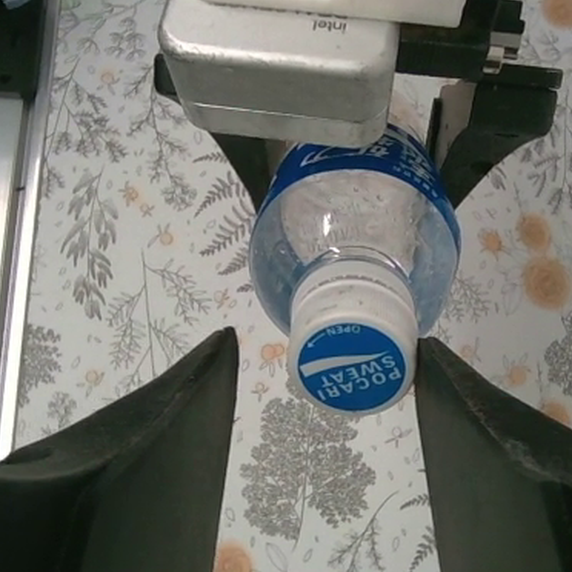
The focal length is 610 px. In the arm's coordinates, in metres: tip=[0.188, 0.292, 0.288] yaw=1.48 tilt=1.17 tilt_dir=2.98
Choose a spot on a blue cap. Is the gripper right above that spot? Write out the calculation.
Blue cap: at (355, 354)
Spot straight below the gripper: (325, 349)
Offset right in the image ≈ 0.004 m
Offset up in the image ≈ -0.004 m
Image right, in the arm's axes = (cos(yaw), sin(yaw)) = (cos(1.48), sin(1.48)) = (0.091, 0.996)
Image up, in the arm's axes = (-sin(yaw), cos(yaw)) = (-0.996, 0.091)
Move = offset right × image right + offset up × image up = 0.004 × (0.091, 0.996) + (-0.004) × (-0.996, 0.091) = (0.004, 0.004) m
Target = tip + move = (0.188, 0.292) + (0.004, 0.004) = (0.192, 0.296) m
Distance to move = √(0.004² + 0.004²) = 0.006 m
Lined up (within 0.02 m)? 0.006 < 0.02, so yes
